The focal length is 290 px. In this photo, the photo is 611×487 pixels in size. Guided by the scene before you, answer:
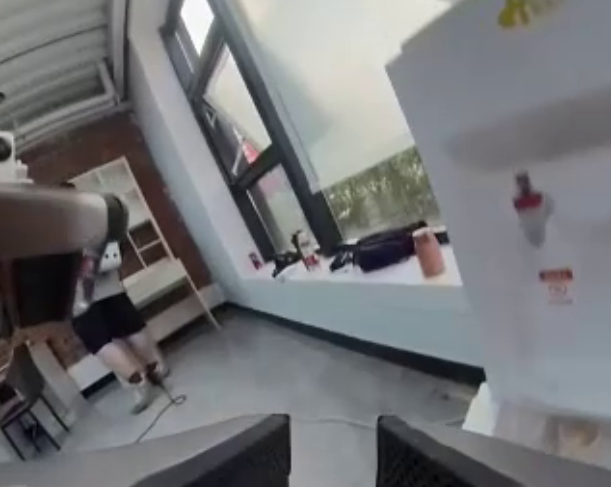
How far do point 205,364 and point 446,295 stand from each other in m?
1.757

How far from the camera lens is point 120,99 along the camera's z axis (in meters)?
2.625

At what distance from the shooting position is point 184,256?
115.40 inches

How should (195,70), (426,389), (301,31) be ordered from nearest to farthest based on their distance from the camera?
(426,389) → (301,31) → (195,70)

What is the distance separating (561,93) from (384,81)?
38.18 inches

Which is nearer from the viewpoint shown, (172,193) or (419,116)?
(419,116)

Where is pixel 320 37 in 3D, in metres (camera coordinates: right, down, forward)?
(0.050, -0.872, 1.122)

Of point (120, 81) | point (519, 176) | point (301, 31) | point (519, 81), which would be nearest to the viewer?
point (519, 81)

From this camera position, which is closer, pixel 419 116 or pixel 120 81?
pixel 419 116

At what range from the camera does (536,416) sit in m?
0.297

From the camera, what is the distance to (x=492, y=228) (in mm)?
264

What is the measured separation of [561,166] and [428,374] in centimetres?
94.1

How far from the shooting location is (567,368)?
25.3 cm

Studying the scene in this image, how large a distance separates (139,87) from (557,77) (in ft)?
9.548

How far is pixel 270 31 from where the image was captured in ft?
4.320

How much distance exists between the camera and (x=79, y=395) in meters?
2.297

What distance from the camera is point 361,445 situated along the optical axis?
0.764 m

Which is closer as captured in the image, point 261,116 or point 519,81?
point 519,81

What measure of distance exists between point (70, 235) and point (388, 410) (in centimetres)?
100.3

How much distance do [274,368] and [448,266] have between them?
3.475 feet

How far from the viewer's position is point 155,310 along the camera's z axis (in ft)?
9.088

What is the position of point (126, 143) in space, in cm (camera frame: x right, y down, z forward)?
(-180.4, -103.4, 271.1)

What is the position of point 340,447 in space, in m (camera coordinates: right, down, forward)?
(0.102, 0.649, 0.792)
